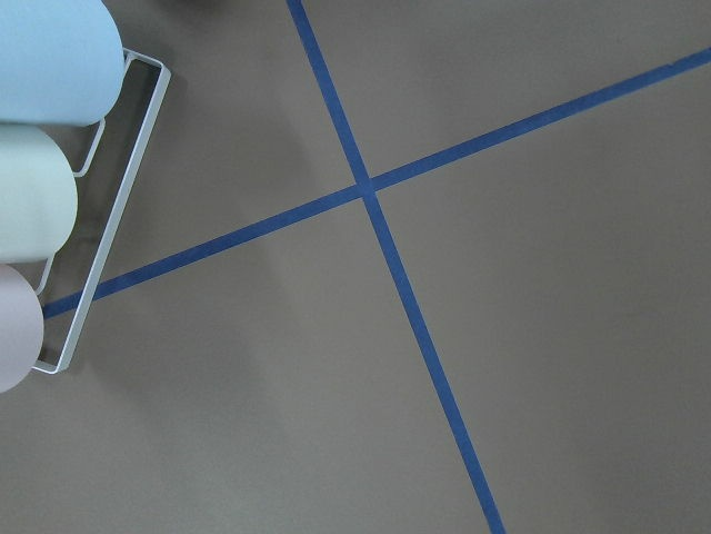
How far is the spot at column 621, row 428 from where the picture was taken in mm? 366 mm.
Estimate the distance between the camera and the spot at column 504, row 208. Answer in mm. 363 mm.
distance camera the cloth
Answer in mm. I don't see any cloth in this image.
Find a cup rack. Give the pixel, then the depth in mm. column 112, row 227, 358 mm
